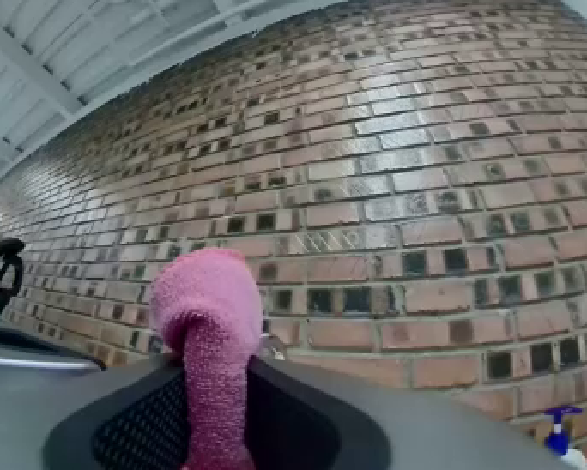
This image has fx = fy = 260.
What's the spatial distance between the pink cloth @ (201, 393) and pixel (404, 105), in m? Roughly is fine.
Around 0.76m.
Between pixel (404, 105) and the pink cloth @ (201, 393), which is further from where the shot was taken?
Pixel (404, 105).
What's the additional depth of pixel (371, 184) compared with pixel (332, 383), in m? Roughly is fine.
Around 0.49m.
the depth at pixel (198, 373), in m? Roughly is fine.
Around 0.08m.
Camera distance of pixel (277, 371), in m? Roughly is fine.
Around 0.09m.
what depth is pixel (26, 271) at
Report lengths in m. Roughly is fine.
Around 0.78m.
